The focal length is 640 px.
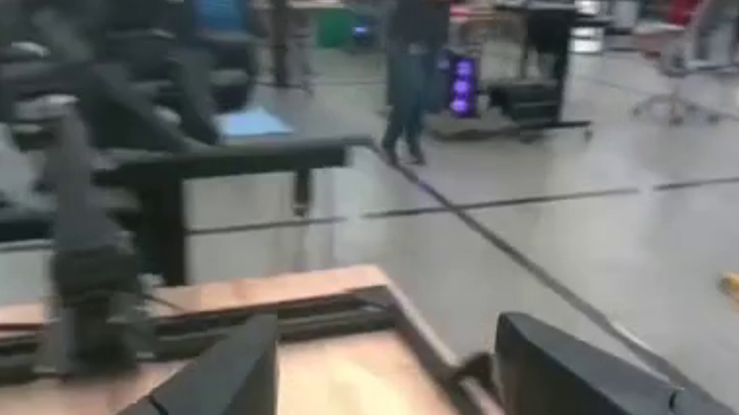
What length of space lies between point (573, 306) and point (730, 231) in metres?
1.37

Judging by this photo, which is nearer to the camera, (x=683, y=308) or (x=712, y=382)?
(x=712, y=382)

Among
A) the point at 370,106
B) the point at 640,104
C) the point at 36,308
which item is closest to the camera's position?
the point at 36,308

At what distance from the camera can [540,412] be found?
88 mm

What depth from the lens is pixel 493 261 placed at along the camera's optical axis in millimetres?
3047

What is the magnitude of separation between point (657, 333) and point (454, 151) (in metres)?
2.34

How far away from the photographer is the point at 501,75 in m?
5.06

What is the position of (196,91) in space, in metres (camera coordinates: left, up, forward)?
(0.123, 0.082, 0.443)

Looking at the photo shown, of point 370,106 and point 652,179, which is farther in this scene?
point 370,106

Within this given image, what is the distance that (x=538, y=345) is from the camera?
9.0cm

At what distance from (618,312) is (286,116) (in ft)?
6.28

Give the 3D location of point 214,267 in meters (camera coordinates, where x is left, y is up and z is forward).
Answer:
(0.716, -0.274, 2.857)

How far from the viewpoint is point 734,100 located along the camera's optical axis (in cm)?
577.5

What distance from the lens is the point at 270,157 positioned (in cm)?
110.4

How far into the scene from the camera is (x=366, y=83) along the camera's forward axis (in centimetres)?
575.9

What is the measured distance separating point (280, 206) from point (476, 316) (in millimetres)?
1389

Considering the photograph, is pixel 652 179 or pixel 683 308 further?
pixel 652 179

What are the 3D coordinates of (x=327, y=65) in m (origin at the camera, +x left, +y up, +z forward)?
(0.406, 1.328, 5.978)

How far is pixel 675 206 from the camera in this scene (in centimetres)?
380.5

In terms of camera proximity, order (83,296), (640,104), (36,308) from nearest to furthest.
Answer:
(83,296), (36,308), (640,104)

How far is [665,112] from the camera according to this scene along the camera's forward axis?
5.50 meters

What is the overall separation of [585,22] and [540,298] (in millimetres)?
3277

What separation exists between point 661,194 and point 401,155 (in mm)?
1681
